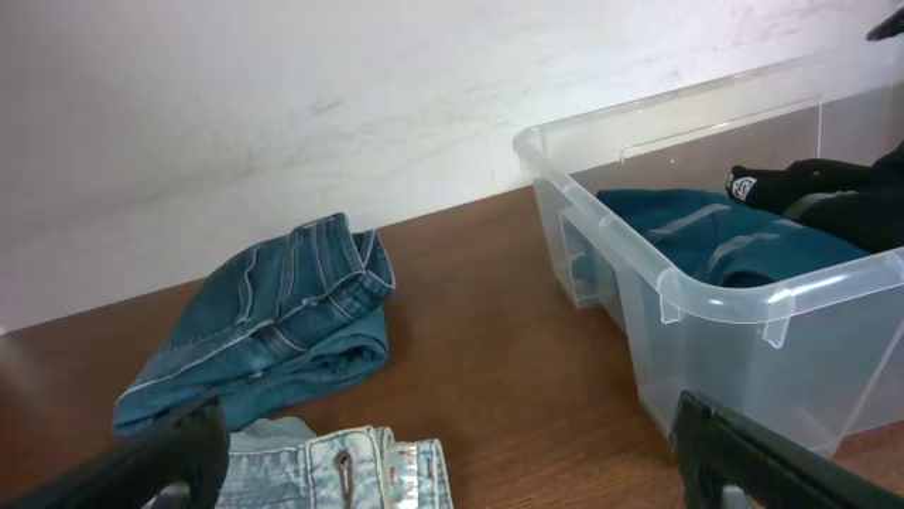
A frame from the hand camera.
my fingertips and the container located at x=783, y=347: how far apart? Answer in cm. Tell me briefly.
Looks like 15.6 cm.
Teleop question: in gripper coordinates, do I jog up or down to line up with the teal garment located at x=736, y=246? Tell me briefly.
Shift down.
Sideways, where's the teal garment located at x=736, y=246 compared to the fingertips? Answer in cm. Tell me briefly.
About 17.1 cm to the right, I think.
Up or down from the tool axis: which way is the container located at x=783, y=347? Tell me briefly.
The gripper should go down.
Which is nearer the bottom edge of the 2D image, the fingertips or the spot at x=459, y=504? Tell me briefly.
The spot at x=459, y=504 is nearer the bottom of the 2D image than the fingertips.
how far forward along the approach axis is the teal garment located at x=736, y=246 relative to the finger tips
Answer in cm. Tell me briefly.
Roughly 17.8 cm ahead of the tips.
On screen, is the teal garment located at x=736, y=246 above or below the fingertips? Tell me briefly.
The teal garment located at x=736, y=246 appears above the fingertips in the image.
